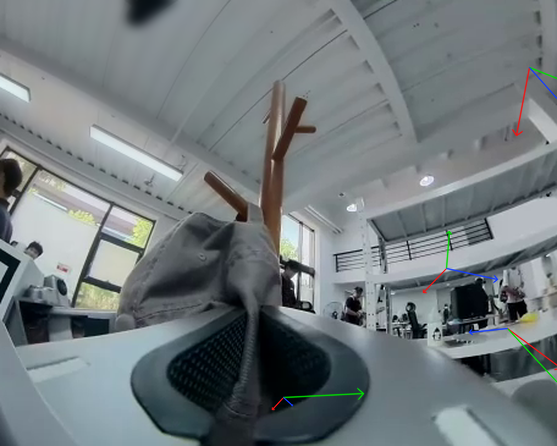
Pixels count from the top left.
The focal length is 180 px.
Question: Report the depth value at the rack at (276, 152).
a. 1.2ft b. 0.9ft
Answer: b. 0.9ft

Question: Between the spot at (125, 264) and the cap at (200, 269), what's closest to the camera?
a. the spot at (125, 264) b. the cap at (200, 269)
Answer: b. the cap at (200, 269)

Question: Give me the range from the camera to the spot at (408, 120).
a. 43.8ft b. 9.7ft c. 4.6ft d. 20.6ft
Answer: c. 4.6ft

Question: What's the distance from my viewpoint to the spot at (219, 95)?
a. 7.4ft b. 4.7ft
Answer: b. 4.7ft

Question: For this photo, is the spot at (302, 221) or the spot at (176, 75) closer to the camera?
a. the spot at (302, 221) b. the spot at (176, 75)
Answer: b. the spot at (176, 75)

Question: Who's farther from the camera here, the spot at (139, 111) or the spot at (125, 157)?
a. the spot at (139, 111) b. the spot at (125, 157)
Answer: b. the spot at (125, 157)

